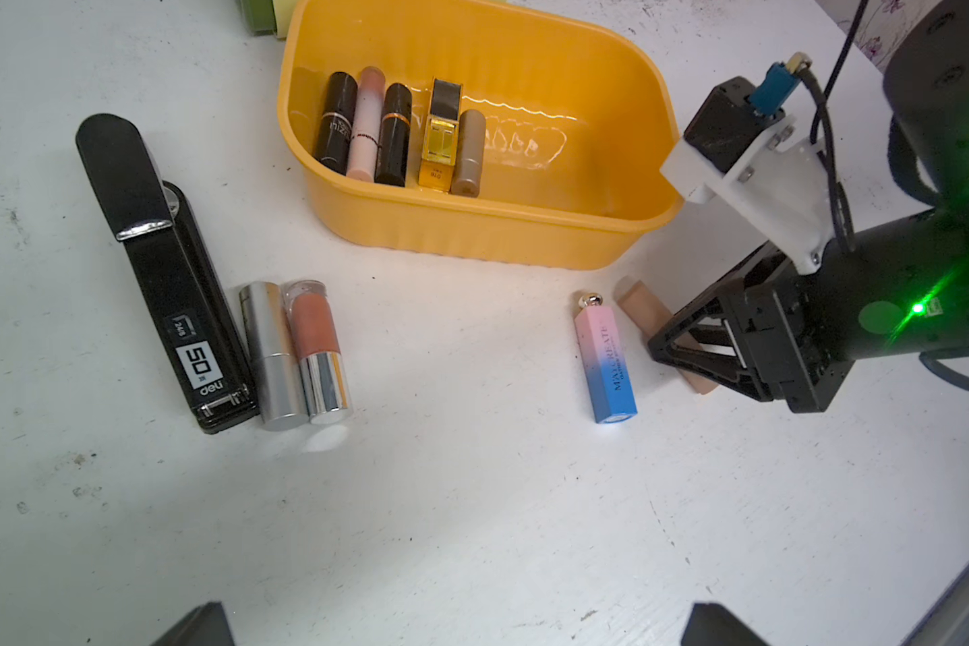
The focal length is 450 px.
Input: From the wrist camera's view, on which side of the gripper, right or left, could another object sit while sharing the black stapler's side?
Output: left
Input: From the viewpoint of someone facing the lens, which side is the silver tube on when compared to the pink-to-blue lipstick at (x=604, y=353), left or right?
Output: right
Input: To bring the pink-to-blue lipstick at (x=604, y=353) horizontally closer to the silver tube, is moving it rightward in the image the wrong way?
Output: yes
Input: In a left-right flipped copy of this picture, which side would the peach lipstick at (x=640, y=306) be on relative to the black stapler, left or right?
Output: left
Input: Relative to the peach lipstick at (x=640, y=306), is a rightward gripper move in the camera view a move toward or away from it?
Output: toward
